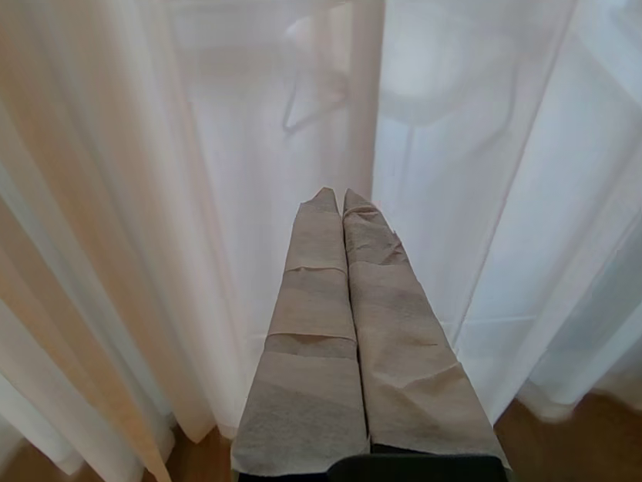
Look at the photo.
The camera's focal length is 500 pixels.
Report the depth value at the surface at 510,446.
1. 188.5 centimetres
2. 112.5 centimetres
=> 2
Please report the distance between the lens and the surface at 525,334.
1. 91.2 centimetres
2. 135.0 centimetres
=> 1
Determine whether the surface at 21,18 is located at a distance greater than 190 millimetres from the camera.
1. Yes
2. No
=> 1
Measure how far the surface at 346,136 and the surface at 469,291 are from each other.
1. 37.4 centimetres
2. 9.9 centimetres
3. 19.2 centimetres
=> 1
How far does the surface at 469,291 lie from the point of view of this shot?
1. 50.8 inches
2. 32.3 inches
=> 2
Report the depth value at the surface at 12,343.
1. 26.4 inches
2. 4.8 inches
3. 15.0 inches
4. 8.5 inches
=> 1
